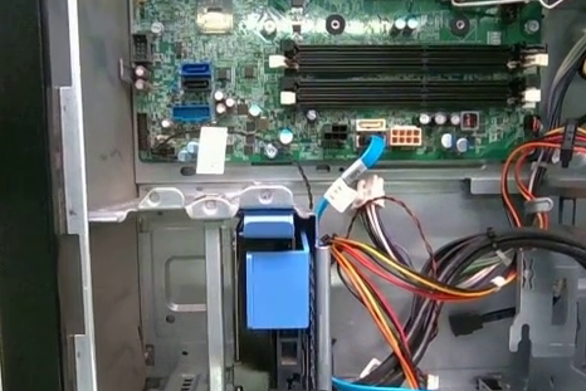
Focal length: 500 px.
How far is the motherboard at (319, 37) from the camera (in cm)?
29.7
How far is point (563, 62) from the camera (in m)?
0.30
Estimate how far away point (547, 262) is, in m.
0.27
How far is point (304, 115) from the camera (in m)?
0.30
